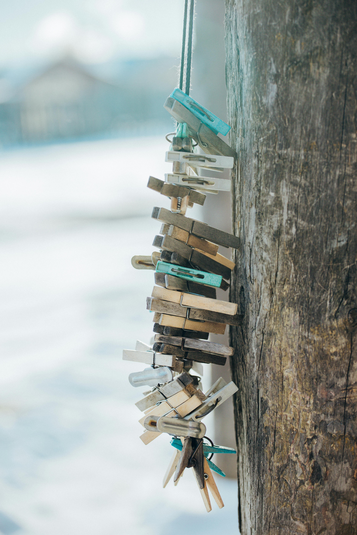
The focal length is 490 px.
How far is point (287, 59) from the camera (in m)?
0.37
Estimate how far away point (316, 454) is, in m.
0.40
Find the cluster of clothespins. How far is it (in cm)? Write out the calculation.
Location: (187, 300)
Opposite edges: (193, 101), (206, 506)
Size in the image = sqrt((206 - 193)^2 + (506 - 101)^2) = 405 px
True size ≈ 35.5 cm
Depth = focal length * true size / size in the image = 490 * 35.5 / 405 = 43.0 cm
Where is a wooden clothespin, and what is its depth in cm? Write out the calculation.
Location: (192, 312)
Opposite edges: (146, 302), (241, 322)
Size in the image = sqrt((241 - 146)^2 + (322 - 302)^2) = 97 px
True size ≈ 8.5 cm
Depth = focal length * true size / size in the image = 490 * 8.5 / 97 = 42.9 cm
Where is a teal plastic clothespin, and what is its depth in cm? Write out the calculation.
Location: (189, 274)
Opposite edges: (156, 265), (221, 282)
Size in the image = sqrt((221 - 156)^2 + (282 - 265)^2) = 67 px
True size ≈ 5.7 cm
Depth = focal length * true size / size in the image = 490 * 5.7 / 67 = 41.7 cm
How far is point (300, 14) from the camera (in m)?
0.36
